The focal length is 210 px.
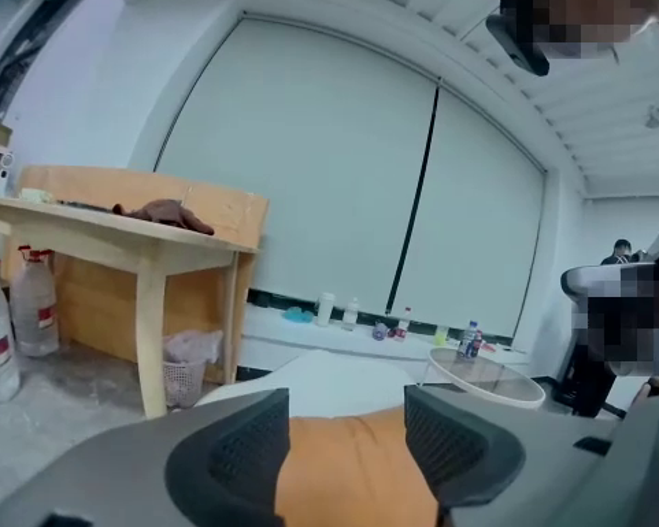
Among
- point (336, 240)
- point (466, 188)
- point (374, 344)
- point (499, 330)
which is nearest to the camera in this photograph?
point (374, 344)

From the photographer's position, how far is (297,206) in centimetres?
127.2

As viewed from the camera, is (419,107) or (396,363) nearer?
(396,363)

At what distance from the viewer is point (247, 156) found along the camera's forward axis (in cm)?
120.6

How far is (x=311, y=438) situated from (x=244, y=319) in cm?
87.4

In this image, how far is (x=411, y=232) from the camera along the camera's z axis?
1414mm

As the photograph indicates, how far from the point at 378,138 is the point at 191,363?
168.7cm

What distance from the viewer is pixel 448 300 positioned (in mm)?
1497

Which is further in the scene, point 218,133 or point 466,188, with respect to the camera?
point 466,188

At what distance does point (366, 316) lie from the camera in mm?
1410

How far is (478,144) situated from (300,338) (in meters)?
2.186

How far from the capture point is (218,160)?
117.5cm

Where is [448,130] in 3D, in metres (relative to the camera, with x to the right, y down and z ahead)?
(0.964, -1.149, 1.452)

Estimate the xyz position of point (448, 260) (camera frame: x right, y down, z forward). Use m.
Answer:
(0.933, -0.038, 1.482)

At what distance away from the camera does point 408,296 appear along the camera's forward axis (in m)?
1.432

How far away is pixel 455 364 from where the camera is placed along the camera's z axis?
785 mm

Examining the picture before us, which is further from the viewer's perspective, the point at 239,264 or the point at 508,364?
the point at 508,364

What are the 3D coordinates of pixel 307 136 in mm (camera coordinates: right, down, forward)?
(-151, -829, 1264)

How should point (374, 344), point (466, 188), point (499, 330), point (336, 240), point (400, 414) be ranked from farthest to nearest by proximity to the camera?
point (499, 330)
point (466, 188)
point (336, 240)
point (374, 344)
point (400, 414)

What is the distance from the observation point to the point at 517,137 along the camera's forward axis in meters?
1.570

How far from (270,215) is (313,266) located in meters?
0.403

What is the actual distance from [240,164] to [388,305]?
1348 millimetres

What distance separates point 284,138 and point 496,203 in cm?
186.1
